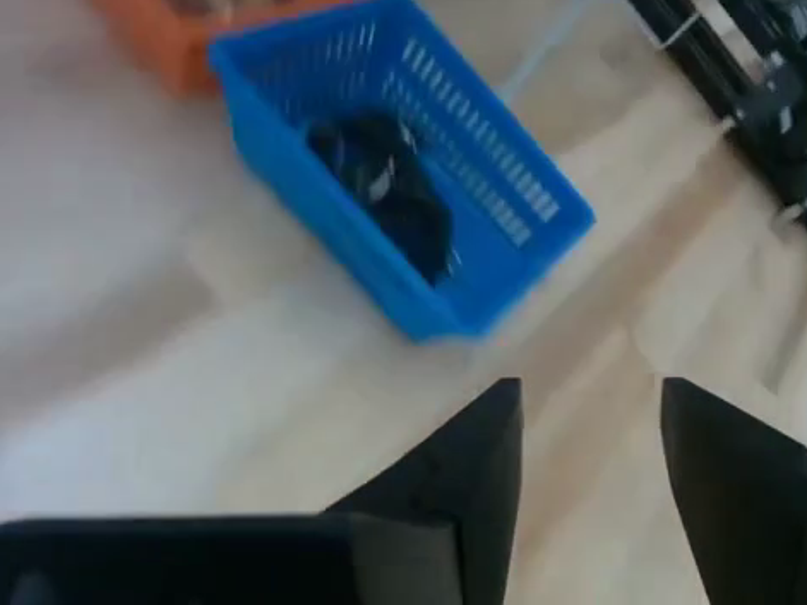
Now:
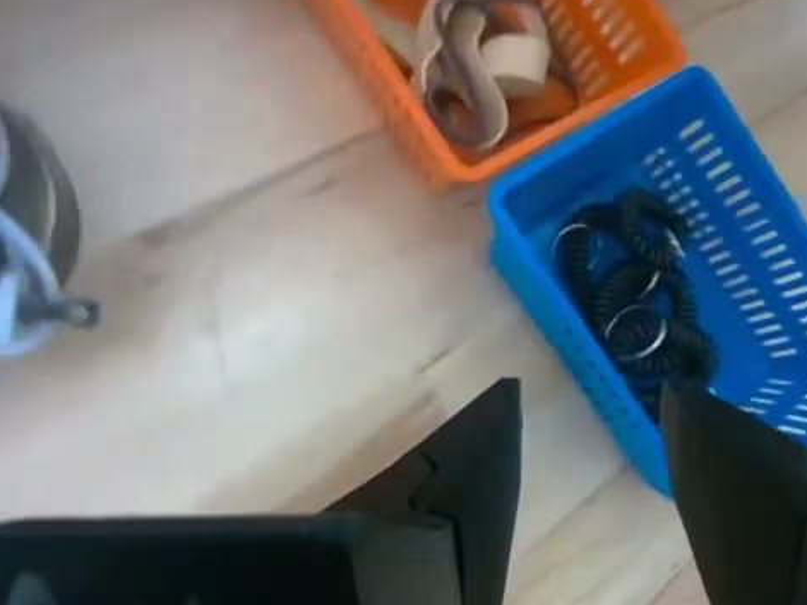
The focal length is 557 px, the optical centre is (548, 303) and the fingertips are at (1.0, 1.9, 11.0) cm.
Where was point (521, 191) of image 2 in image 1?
[255, 57]
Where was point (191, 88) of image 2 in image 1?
out of view
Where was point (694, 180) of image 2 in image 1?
[421, 94]
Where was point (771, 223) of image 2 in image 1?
[481, 115]
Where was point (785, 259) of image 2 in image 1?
[499, 145]
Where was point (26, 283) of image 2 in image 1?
out of view
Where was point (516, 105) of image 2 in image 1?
out of view
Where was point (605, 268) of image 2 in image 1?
[350, 162]
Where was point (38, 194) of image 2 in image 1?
out of view
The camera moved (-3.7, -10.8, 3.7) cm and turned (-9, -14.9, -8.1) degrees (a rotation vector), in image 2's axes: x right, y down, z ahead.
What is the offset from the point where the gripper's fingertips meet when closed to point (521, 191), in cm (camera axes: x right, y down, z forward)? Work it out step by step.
Match in image 1: (255, 57)
Lens distortion: small
Without the rotation = (255, 57) rotated by (9, 14.9, 8.1) degrees = (446, -57)
Parallax in y = -57 - 191 = -248 px
Pixels from centre = -57 - 303 = -360 px
Depth = (focal length * move down - pixels from centre * move ahead) / parallax = (557 * (-10.8) - (-360) * 3.7) / (-248) = (-6015.6 - (-1332)) / (-248) = -4683.6 / (-248) = 18.9 cm
Right of the camera = (x - centre x) * depth / focal length = (521 - 548) * 18.9 / 557 = -0.9 cm
Down from the camera = (y - centre y) * depth / focal length = (191 - 303) * 18.9 / 557 = -3.8 cm
From the fingertips = (right, down, depth) - fingertips = (-0.9, -3.8, 18.9) - (1.0, 1.9, 11.0) = (-1.9, -5.7, 7.9) cm
Between the fingers? no
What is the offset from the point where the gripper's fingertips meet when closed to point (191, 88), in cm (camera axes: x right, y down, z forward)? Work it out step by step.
Match in image 1: out of view, so can't triangulate
Depth by eye ~ 19.8 cm
Right of the camera ~ -12.9 cm
Down from the camera ~ -7.8 cm
From the fingertips = (right, down, depth) - fingertips = (-12.9, -7.8, 19.8) - (1.0, 1.9, 11.0) = (-13.9, -9.7, 8.8) cm
Between the fingers? no
